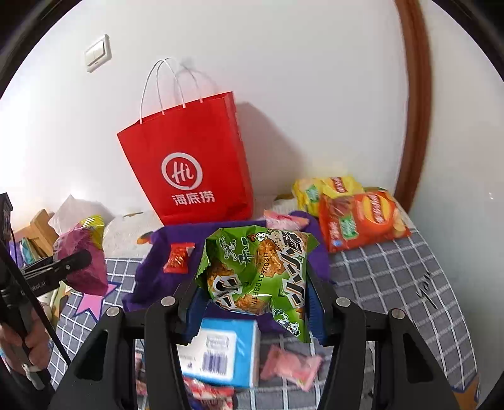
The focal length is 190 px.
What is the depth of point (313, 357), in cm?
20.5
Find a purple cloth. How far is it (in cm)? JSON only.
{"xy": [154, 284], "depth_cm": 32.3}
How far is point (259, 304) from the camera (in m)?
0.088
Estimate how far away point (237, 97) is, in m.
0.366
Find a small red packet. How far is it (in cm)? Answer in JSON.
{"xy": [181, 252], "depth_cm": 36.3}
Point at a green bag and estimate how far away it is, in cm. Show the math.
Position in the image: (252, 269)
Opposite edges: (252, 314), (264, 227)
Apparent size = √((264 - 252)² + (314 - 227)²) = 88 px
Physical size ≈ 4.7 cm
Depth = focal length × physical size / apparent size = 190 × 4.7 / 88 = 10.1 cm
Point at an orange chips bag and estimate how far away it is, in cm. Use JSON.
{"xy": [366, 218], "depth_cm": 32.4}
